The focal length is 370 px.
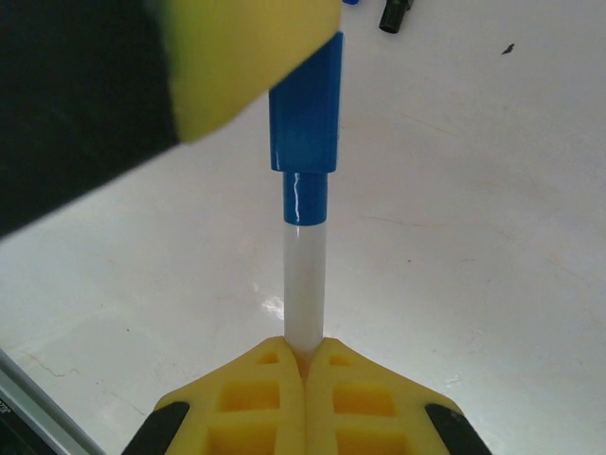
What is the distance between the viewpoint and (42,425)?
0.30 metres

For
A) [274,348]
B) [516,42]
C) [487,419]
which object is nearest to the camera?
[274,348]

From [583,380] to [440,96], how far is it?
13.2 centimetres

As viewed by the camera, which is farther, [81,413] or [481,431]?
[81,413]

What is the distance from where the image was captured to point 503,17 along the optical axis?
0.15 m

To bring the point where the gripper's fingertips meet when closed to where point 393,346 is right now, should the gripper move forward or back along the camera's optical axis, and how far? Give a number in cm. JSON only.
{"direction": "forward", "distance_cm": 8.6}

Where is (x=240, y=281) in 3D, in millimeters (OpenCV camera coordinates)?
(-34, 30, 209)

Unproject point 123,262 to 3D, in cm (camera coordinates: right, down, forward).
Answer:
(-11.6, 2.2, 24.2)

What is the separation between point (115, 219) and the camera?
0.789 feet

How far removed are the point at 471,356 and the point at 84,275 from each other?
24.6 cm

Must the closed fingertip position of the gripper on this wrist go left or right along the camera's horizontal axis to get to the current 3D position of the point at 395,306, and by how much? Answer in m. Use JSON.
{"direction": "right", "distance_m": 0.044}

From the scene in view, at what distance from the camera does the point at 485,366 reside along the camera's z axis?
165 millimetres

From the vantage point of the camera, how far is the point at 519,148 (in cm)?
15.1

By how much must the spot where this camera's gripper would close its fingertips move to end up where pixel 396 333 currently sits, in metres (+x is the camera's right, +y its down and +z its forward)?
(0.045, 0.017, 0.085)

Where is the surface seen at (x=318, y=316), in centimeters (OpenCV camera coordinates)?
(0.4, 2.0, 8.5)

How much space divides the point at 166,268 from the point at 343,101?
143mm

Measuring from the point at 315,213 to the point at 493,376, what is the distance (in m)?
0.14

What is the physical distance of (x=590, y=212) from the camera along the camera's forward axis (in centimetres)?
14.4

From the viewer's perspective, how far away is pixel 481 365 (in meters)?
0.17

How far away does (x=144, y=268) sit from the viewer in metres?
0.23

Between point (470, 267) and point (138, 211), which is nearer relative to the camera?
point (470, 267)

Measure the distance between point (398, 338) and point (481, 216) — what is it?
0.07 meters

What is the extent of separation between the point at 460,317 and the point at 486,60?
0.11 meters

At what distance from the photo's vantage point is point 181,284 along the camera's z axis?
0.740 ft

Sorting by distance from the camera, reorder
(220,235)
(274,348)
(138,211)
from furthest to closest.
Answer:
1. (138,211)
2. (220,235)
3. (274,348)

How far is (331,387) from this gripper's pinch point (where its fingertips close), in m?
0.03

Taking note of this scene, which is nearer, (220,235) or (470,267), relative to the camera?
(470,267)
